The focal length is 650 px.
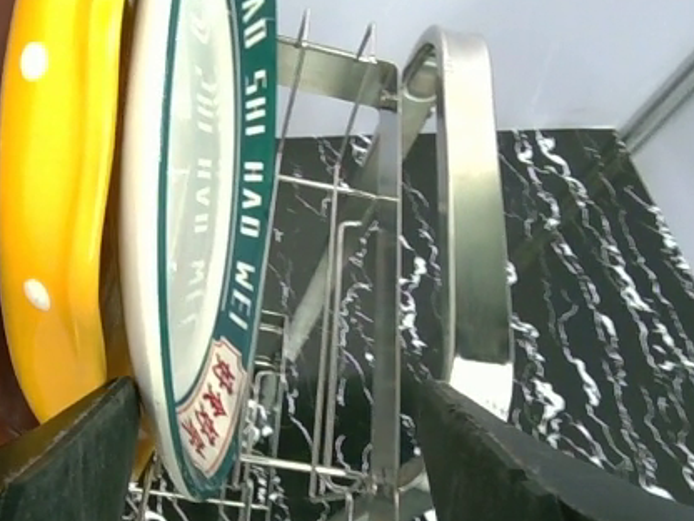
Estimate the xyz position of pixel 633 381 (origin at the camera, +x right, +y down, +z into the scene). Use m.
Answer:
(0.311, 0.133, 0.725)

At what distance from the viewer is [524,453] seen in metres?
0.10

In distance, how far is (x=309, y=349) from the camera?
0.64 metres

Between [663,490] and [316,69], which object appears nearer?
[316,69]

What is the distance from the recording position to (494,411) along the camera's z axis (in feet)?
0.63

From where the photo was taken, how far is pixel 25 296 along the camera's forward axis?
128mm

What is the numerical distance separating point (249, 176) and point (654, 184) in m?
0.76

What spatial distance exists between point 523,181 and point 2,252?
775 mm

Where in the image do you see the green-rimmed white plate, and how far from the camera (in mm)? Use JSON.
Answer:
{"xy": [192, 209], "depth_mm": 228}

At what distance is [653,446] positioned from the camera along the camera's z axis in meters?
0.69

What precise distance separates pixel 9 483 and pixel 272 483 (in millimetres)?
507

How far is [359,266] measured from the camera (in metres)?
0.71

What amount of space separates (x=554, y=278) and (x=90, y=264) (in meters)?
0.71

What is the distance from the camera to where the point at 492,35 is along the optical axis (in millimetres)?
722

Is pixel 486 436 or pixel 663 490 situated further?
pixel 663 490

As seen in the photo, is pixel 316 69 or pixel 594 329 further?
pixel 594 329

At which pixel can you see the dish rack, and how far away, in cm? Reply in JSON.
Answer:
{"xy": [464, 209], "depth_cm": 22.3}

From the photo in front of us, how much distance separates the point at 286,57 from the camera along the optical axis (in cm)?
32.0

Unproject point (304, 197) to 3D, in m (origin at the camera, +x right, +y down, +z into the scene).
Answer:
(-0.049, -0.069, 0.737)
